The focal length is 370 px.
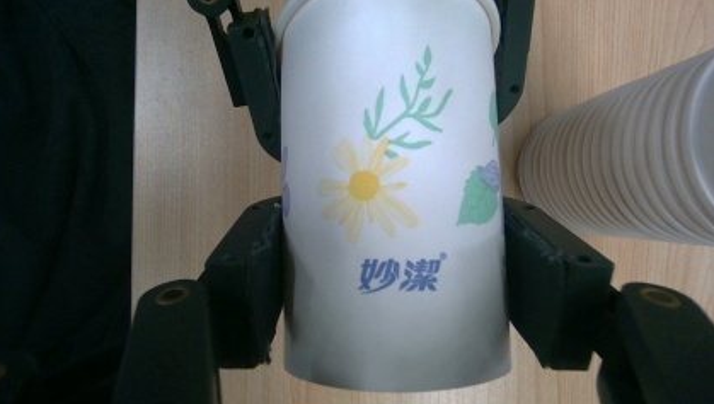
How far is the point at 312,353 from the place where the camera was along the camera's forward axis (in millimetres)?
75

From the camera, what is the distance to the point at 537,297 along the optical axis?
75 millimetres

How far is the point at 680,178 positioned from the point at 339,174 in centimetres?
11.9

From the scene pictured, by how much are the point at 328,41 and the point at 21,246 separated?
23.1 cm

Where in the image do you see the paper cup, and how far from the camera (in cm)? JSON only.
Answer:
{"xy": [396, 208], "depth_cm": 7.1}

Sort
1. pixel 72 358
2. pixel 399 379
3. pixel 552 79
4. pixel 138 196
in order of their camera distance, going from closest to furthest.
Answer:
pixel 399 379 → pixel 138 196 → pixel 552 79 → pixel 72 358

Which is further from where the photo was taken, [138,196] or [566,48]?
[566,48]

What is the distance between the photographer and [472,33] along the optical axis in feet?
0.25

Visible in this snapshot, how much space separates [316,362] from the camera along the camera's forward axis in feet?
0.24

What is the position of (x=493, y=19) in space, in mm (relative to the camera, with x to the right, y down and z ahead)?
(32, -43, 86)

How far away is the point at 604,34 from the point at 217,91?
230mm

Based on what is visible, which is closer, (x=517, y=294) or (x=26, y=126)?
(x=517, y=294)

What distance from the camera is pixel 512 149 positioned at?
0.21 meters

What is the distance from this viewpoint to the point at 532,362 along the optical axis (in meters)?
0.21

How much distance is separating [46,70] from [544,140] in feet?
0.94

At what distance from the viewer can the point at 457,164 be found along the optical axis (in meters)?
0.07

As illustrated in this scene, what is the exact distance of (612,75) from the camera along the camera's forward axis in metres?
0.22

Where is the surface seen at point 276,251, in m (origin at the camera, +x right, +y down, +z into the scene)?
(-0.018, 0.011, 0.082)
